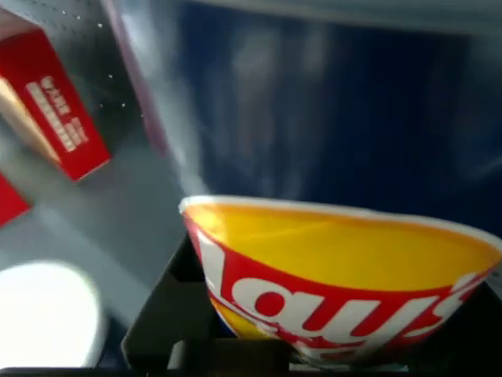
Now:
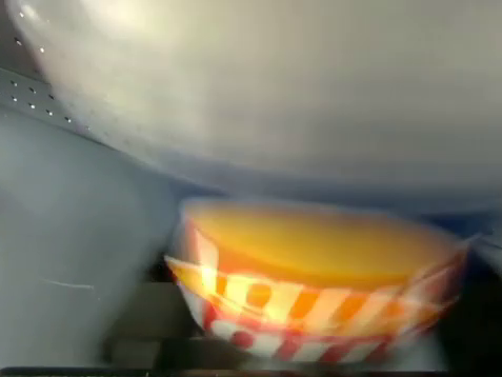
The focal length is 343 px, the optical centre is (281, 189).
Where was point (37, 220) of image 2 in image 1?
[172, 216]
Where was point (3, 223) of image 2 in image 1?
[151, 216]
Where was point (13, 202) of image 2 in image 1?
[156, 202]
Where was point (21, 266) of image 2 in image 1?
[165, 246]
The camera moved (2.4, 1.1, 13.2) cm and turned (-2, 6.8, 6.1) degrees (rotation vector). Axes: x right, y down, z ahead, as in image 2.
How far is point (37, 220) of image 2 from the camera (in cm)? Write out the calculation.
Match in image 1: (172, 216)
Lens distortion: small
Corrected for the turn = (172, 216) rotated by (2, -6.8, -6.1) degrees = (129, 219)
Parallax in x = 129 - 37 = 92 px
Pixels from centre = 129 - 281 = -152 px
Depth = (focal length * move right - pixels from centre * move ahead) / parallax = (343 * 2.4 - (-152) * 13.2) / 92 = (823.2 - (-2006.4)) / 92 = 2829.6 / 92 = 30.8 cm
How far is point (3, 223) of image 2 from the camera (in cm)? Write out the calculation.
Match in image 1: (151, 216)
Lens distortion: small
Corrected for the turn = (151, 216) rotated by (2, -6.8, -6.1) degrees = (106, 222)
Parallax in x = 106 - 3 = 103 px
Pixels from centre = 106 - 281 = -175 px
Depth = (focal length * move right - pixels from centre * move ahead) / parallax = (343 * 2.4 - (-175) * 13.2) / 103 = (823.2 - (-2310)) / 103 = 3133.2 / 103 = 30.4 cm
